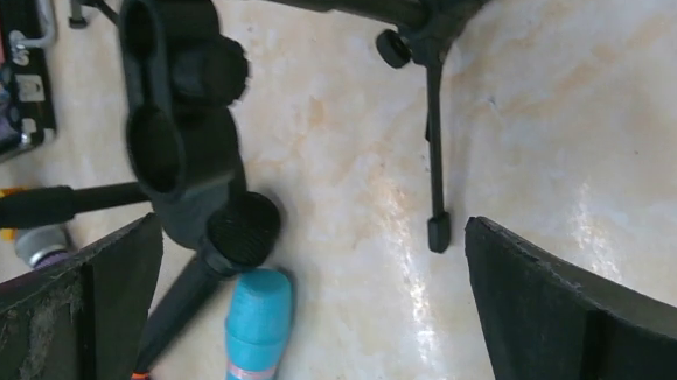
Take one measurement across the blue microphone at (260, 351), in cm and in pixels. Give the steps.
Actual size ≈ 3.8 cm
Edges: (225, 343), (280, 357)
Size in the image = √((280 - 225)² + (357 - 343)²) = 57 px
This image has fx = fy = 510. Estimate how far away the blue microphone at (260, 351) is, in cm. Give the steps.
Distance from the camera = focal length · actual size / size in the image = 510 · 3.8 / 57 = 34.0 cm
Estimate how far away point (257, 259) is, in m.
0.342
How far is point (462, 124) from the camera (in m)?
0.277
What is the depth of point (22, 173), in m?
0.620
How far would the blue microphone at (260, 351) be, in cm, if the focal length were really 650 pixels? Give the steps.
Distance from the camera = focal length · actual size / size in the image = 650 · 3.8 / 57 = 43.3 cm
